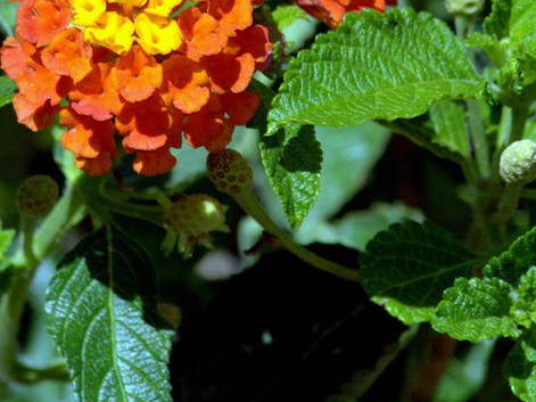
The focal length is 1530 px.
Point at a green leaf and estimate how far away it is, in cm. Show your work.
Pixel: (374, 71)
Endpoints: (277, 96), (466, 50)
Span in pixels = sqrt((466 - 277)^2 + (96 - 50)^2) = 195 px
Real span ≈ 3.0 cm
Distance from the camera = focal length * real span / span in pixels = 1530 * 3.0 / 195 = 23.5 cm
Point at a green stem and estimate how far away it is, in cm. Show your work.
Pixel: (287, 240)
Endpoints: (233, 195), (357, 281)
Span in pixels = sqrt((357 - 233)^2 + (281 - 195)^2) = 151 px
Real span ≈ 2.5 cm
Distance from the camera = focal length * real span / span in pixels = 1530 * 2.5 / 151 = 25.3 cm
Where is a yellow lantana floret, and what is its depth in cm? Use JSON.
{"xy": [88, 1], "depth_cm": 22.2}
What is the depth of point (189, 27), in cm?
22.3
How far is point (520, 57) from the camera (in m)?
0.236
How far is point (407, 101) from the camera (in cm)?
22.9
